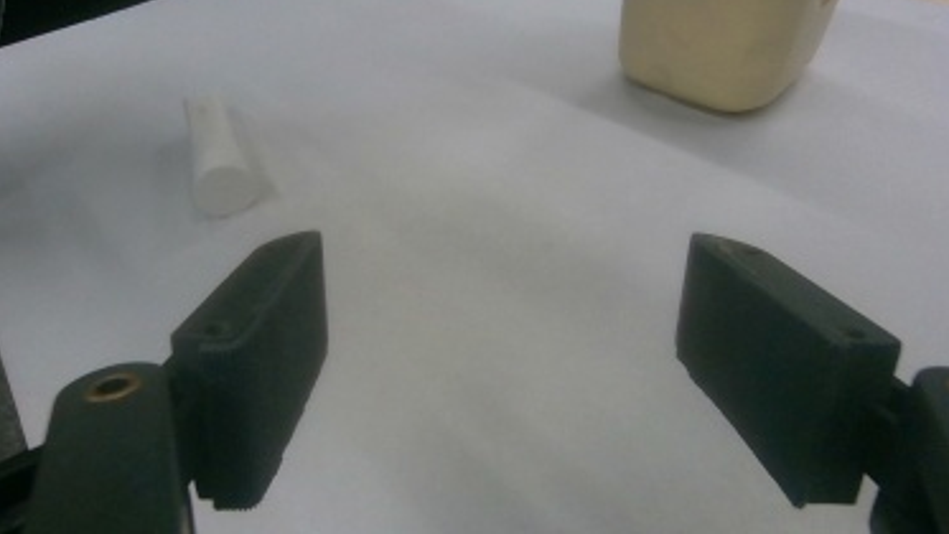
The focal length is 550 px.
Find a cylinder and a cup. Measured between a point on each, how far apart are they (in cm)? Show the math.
Cylinder: pixel (220, 158), depth ≈ 25.0 cm
Cup: pixel (728, 11), depth ≈ 23.8 cm
Difference across the image ≈ 23.4 cm
Depth difference = 25.0 − 23.8 = 1.2 cm
Total distance = √(difference across the image² + depth difference²) = √(23.4² + 1.2²) = 23.4 cm
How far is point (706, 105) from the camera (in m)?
0.279
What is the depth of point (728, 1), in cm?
23.5
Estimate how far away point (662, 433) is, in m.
0.169
